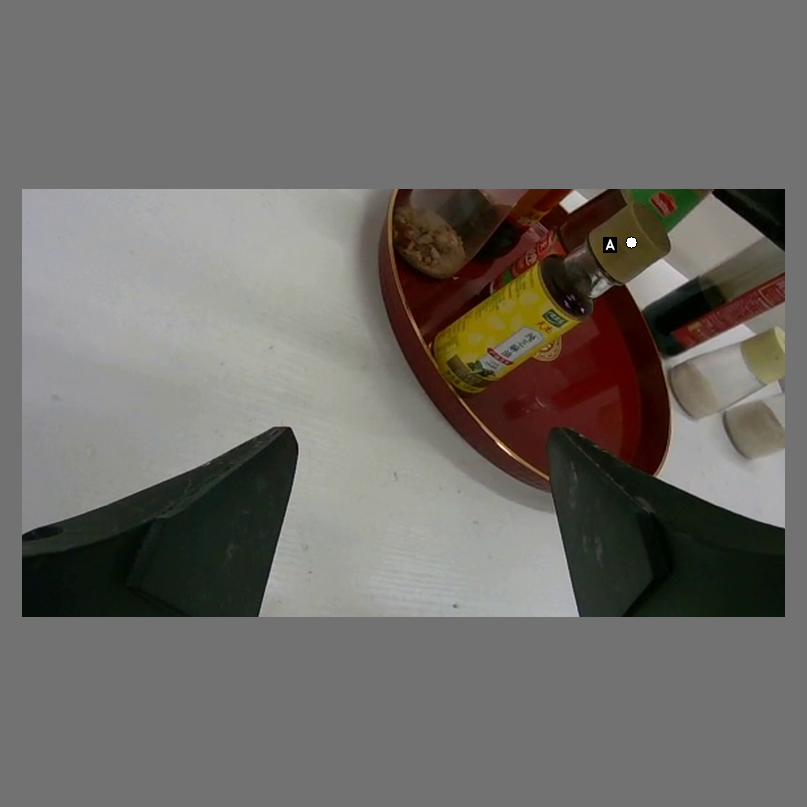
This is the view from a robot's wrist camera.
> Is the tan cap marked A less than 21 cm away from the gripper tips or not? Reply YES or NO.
YES
